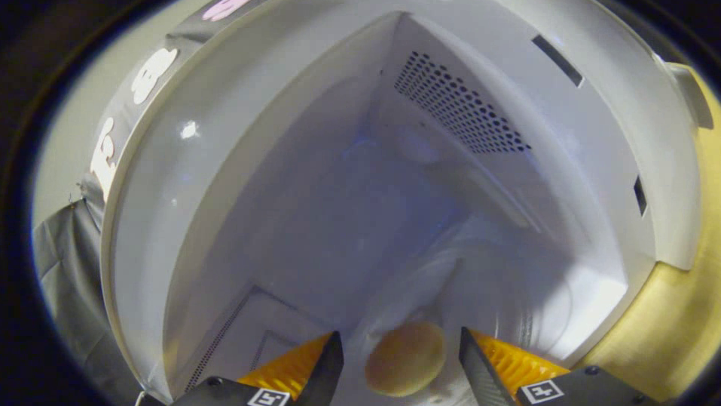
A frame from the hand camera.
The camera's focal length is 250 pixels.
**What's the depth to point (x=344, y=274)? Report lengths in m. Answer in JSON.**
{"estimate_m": 0.295}

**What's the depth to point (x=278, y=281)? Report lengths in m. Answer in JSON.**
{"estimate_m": 0.282}

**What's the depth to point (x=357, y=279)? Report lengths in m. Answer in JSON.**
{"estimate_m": 0.292}

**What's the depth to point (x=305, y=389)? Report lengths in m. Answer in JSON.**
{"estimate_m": 0.066}

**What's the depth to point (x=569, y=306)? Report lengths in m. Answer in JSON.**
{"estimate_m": 0.089}

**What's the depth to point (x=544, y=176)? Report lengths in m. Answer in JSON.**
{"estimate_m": 0.078}

